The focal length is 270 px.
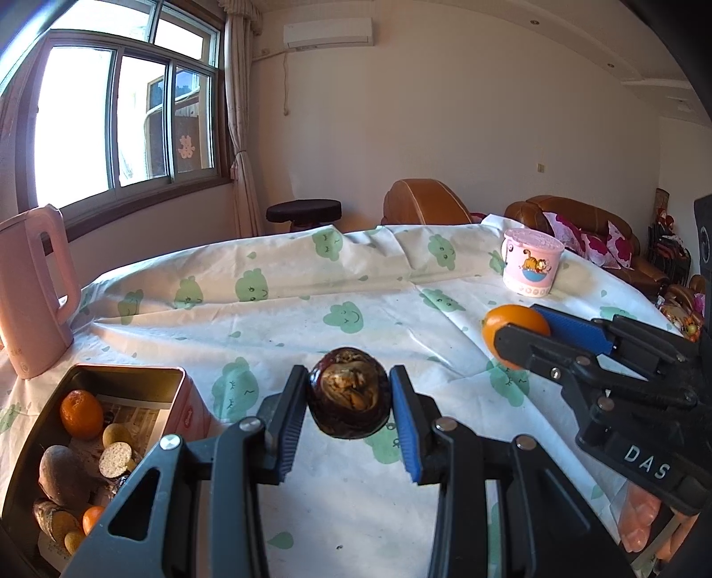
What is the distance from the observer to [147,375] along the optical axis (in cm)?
16.6

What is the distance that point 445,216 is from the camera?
47.63 inches

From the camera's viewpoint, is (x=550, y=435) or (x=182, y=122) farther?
(x=182, y=122)

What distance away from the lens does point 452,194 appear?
1296mm

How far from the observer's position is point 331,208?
195.0cm

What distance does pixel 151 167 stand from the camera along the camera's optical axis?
1196mm

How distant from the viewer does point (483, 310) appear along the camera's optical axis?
0.316 meters

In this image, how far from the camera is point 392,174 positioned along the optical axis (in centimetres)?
223.5

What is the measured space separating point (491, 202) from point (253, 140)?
2316 mm

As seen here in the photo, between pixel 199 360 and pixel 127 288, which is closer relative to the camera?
pixel 199 360

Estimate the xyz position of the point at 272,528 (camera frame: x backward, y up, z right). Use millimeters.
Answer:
(-112, -128, -43)

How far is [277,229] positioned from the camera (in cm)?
236.2

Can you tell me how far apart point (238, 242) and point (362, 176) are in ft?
7.181

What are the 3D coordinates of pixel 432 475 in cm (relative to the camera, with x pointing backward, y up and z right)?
(-6.4, -4.9, 2.4)

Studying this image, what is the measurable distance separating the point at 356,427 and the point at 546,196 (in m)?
2.950

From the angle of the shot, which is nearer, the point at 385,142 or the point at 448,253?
the point at 448,253

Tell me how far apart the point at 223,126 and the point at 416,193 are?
170.8 cm
